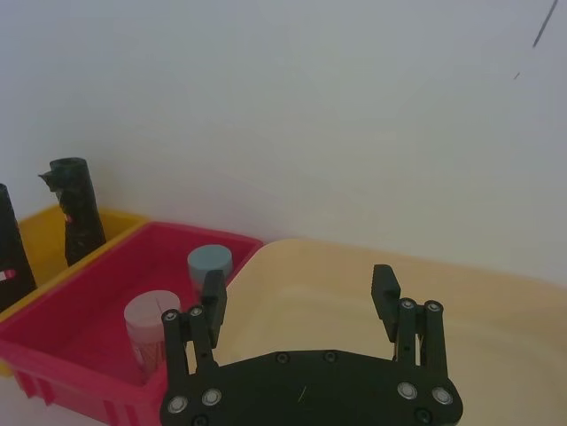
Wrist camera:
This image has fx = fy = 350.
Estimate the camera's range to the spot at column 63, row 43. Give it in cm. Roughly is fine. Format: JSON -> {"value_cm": 44}
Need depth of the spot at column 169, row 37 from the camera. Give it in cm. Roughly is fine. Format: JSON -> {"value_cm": 39}
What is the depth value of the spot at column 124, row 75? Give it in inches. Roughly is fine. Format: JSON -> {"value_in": 17}
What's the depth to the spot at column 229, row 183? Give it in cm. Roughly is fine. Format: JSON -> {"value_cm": 45}
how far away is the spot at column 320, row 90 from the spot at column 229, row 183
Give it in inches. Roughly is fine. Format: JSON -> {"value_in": 7}
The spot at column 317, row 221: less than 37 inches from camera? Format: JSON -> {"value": true}
